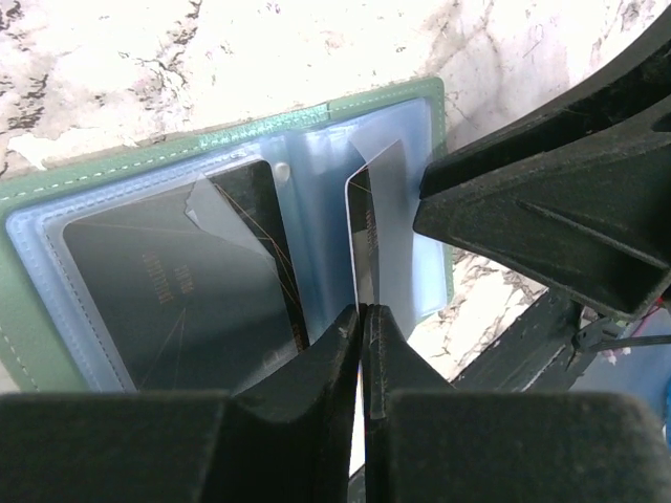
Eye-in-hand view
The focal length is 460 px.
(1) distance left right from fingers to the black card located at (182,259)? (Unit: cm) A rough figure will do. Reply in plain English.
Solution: Approximately 5 cm to the left.
